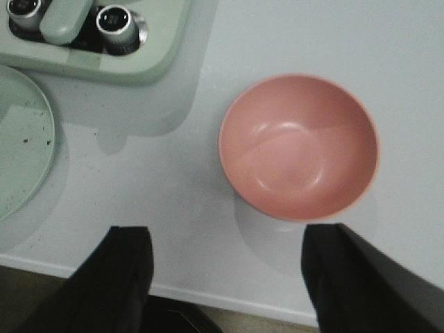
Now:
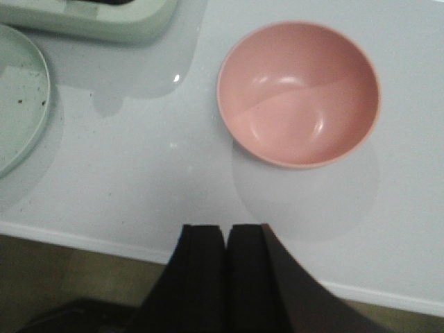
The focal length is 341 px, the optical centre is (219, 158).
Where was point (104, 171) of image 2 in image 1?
[108, 212]
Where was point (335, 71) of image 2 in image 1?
[334, 118]
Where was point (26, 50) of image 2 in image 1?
[30, 89]
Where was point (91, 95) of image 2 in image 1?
[95, 133]
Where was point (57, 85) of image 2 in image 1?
[62, 124]
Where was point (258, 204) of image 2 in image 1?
[257, 247]
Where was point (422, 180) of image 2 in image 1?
[415, 225]
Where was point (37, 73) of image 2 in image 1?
[41, 112]
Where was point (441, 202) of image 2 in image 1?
[433, 247]
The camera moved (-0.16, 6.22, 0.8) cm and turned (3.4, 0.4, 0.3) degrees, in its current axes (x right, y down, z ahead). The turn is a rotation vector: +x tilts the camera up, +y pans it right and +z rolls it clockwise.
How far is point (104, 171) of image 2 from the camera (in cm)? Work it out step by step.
In image 1: (108, 212)
Lens distortion: small
With the camera's turn undone = (108, 212) rotated by (-3.4, -0.4, -0.3) degrees = (104, 234)
Disparity in y = 234 - 171 = 63 px
Pixels from centre = 234 - 158 = 76 px
Depth = (focal length * move down - pixels from centre * move ahead) / disparity = (341 * 6.22 - 76 * 0.8) / 63 = (2121.02 - 60.8) / 63 = 2060.22 / 63 = 32.7 cm
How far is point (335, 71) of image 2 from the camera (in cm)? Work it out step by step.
In image 1: (334, 118)
Lens distortion: small
With the camera's turn undone = (334, 118) rotated by (-3.4, -0.4, -0.3) degrees = (331, 138)
Disparity in y = 138 - 71 = 67 px
Pixels from centre = 138 - 158 = -20 px
Depth = (focal length * move down - pixels from centre * move ahead) / disparity = (341 * 6.22 - (-20) * 0.8) / 67 = (2121.02 - (-16)) / 67 = 2137.02 / 67 = 31.9 cm
